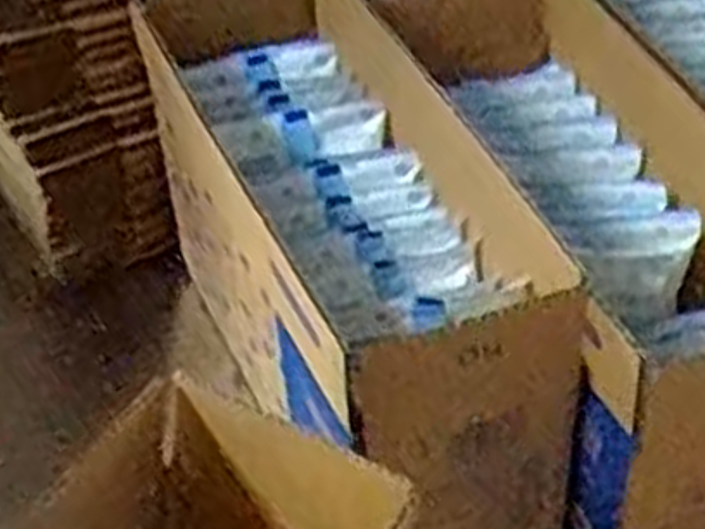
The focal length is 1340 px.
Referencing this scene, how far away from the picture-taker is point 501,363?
0.458 meters

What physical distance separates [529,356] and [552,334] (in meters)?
0.011

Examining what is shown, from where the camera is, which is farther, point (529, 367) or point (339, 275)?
point (339, 275)

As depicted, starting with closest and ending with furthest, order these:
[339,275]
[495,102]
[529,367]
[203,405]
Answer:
[203,405] → [529,367] → [339,275] → [495,102]

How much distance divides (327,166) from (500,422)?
0.143m

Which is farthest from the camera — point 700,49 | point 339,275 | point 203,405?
point 700,49

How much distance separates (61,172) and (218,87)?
8.9 cm

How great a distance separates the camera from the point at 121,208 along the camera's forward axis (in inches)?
26.01

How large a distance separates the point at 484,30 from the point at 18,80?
0.214 metres

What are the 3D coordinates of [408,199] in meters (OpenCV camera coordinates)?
(0.023, -0.027, 0.556)

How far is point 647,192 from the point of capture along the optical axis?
563 mm

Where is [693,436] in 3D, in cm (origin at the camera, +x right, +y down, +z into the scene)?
(12.3, 6.2, 48.0)

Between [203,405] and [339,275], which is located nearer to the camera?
[203,405]

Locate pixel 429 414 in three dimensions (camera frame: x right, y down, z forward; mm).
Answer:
(27, 52, 463)

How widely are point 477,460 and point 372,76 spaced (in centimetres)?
17.8

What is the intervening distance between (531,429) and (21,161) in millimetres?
274

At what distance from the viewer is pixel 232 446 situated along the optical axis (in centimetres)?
42.5

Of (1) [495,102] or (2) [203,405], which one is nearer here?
(2) [203,405]

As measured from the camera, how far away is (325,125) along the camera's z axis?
57.2 centimetres

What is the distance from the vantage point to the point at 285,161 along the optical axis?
1.891 ft

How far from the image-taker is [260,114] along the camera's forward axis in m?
0.588

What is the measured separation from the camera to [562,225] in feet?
1.805

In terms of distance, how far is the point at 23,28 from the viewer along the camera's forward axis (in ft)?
1.886
